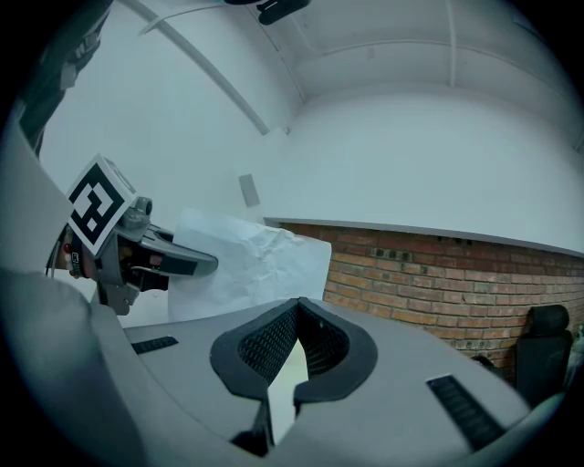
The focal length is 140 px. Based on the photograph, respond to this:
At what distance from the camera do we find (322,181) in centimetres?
81.0

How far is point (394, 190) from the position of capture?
0.584 metres

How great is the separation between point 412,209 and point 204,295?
2.551 ft

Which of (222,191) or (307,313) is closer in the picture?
(307,313)

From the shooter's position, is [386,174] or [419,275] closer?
[419,275]

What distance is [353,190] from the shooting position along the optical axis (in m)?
0.692

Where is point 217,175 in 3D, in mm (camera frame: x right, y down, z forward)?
(-512, -369, 788)

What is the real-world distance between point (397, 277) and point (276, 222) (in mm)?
862

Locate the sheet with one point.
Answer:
[255,256]

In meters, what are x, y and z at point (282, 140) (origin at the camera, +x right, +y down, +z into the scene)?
(-0.120, -0.782, 1.050)

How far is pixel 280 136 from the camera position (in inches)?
40.44

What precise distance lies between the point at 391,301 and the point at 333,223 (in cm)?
50.2

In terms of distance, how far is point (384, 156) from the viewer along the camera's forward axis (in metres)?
0.659

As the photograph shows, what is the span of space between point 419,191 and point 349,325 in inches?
30.06

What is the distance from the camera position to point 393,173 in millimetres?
607

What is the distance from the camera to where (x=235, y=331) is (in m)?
0.061

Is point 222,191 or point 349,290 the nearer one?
point 349,290

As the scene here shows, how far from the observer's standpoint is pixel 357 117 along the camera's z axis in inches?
33.96
